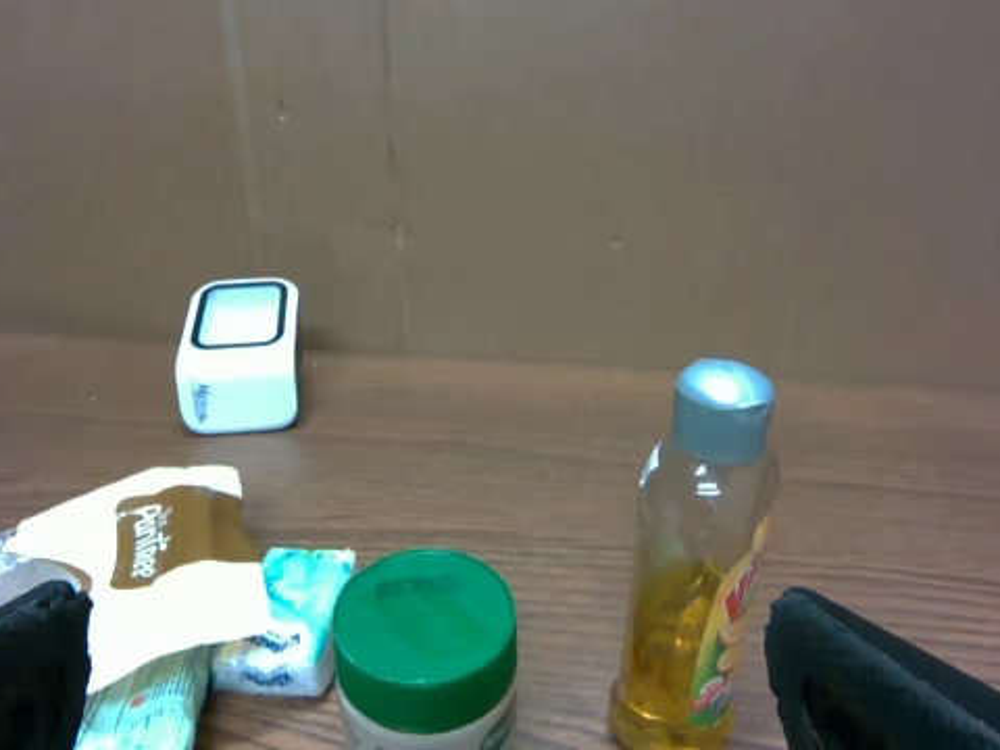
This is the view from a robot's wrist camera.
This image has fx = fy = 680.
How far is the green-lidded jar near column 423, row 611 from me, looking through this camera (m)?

around 0.234 m

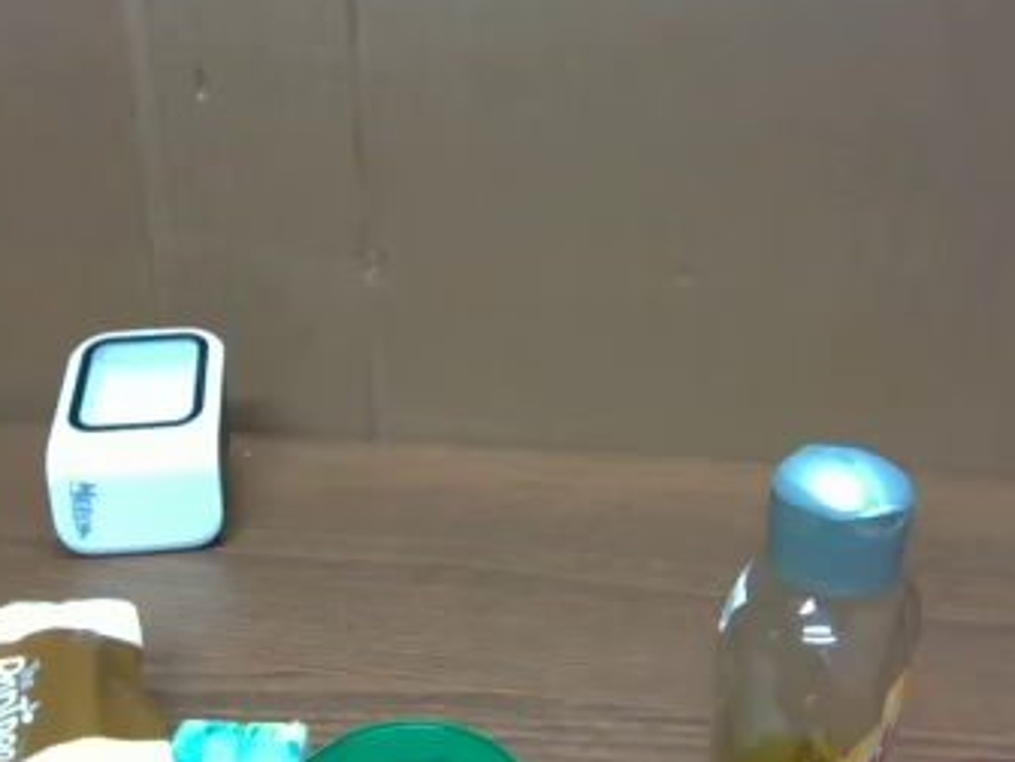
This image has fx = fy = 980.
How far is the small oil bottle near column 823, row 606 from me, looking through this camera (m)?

around 0.221 m

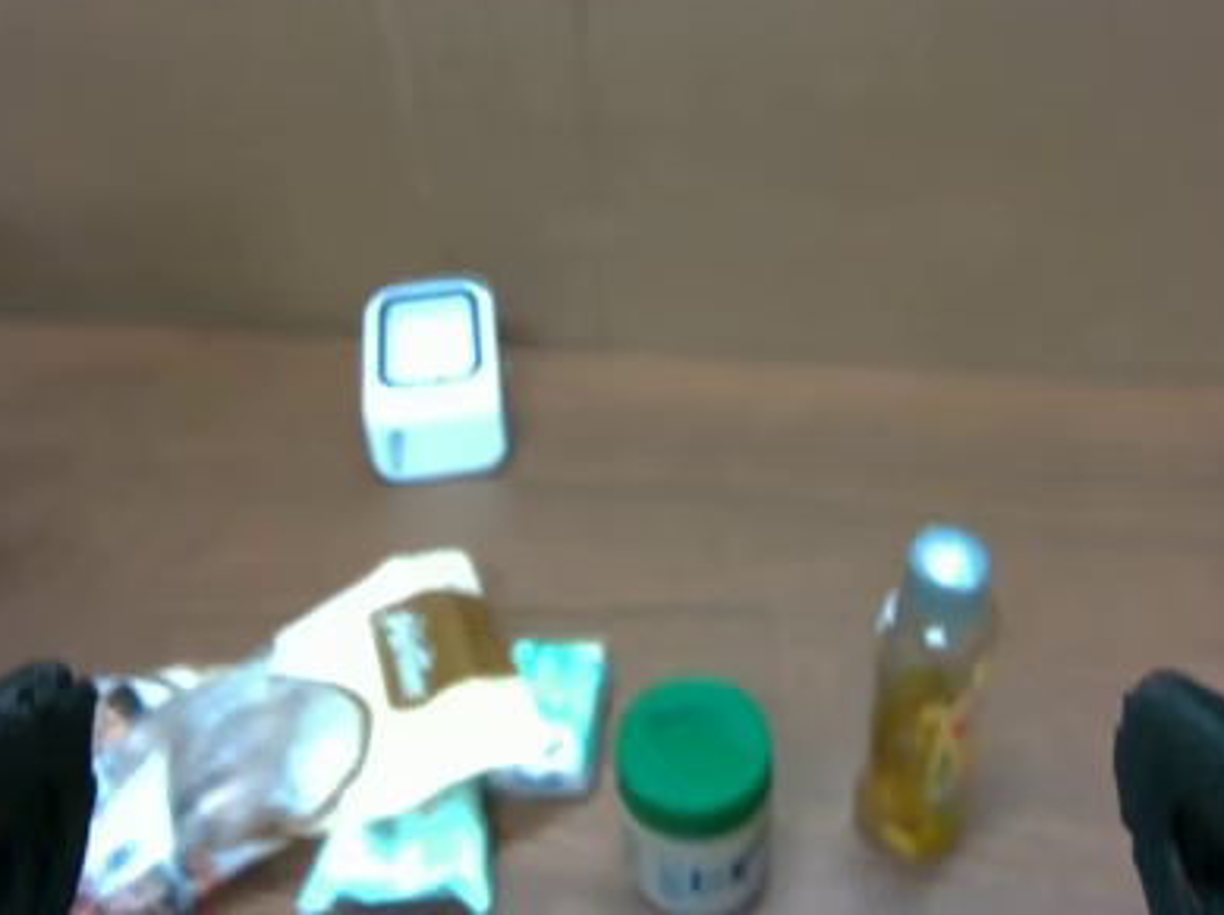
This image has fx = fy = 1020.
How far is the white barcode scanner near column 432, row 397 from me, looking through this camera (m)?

around 0.675 m

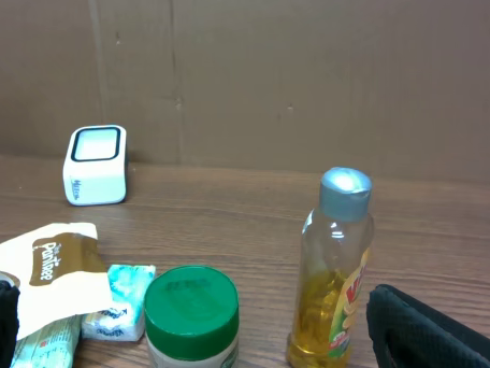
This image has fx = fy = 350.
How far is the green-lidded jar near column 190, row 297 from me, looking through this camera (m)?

around 0.235 m

